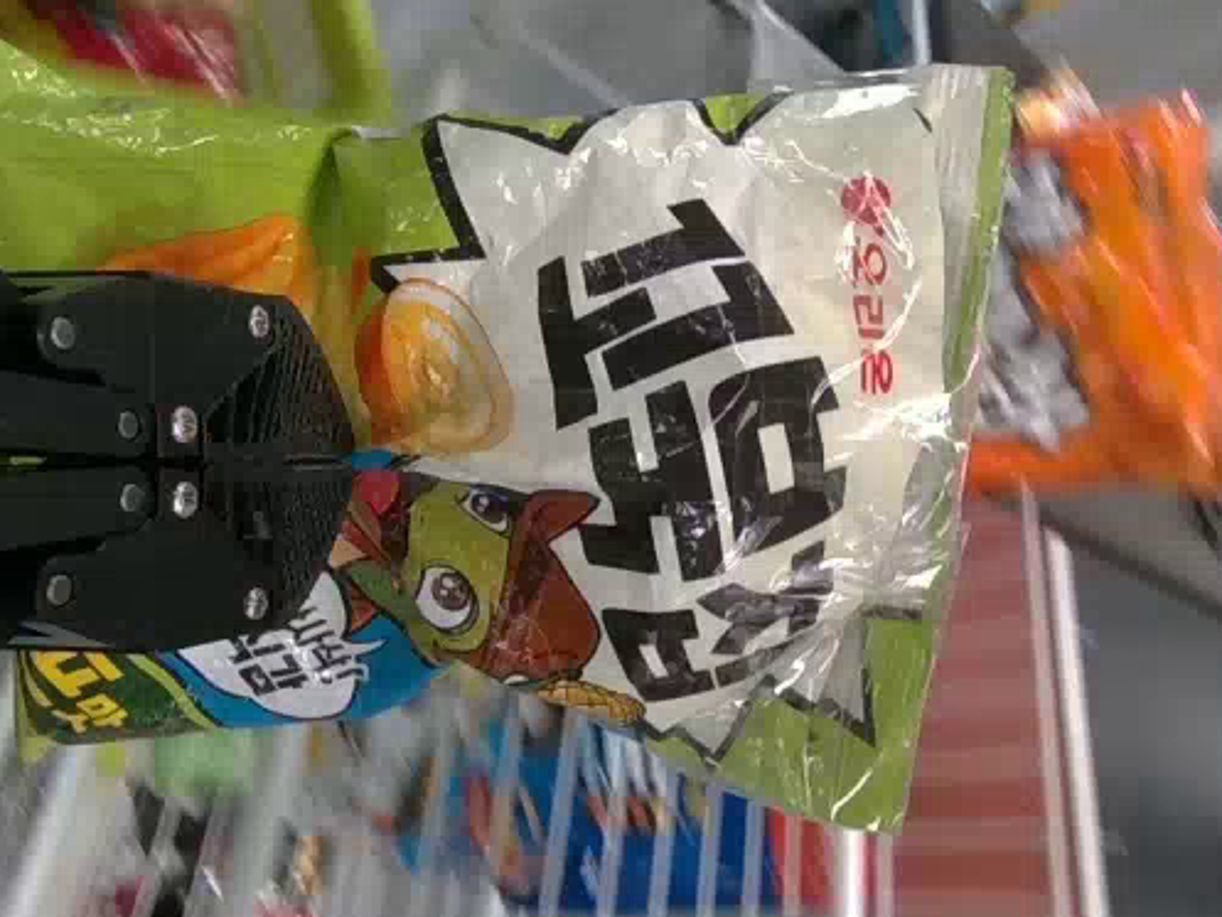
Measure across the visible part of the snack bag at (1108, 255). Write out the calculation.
Actual span ≈ 14.9 cm
Edges: (1106, 482), (1110, 113)
Span in the image = √((1110 - 1106)² + (482 - 113)²) = 369 px
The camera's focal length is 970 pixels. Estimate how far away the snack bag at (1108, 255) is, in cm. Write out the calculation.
Depth = focal length × actual span / span in the image = 970 × 14.9 / 369 = 39.2 cm
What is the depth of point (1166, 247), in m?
0.367
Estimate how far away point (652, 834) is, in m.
0.409
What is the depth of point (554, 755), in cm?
41.9
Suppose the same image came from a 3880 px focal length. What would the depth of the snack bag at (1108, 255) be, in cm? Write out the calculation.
Depth = focal length × actual span / span in the image = 3880 × 14.9 / 369 = 156.7 cm
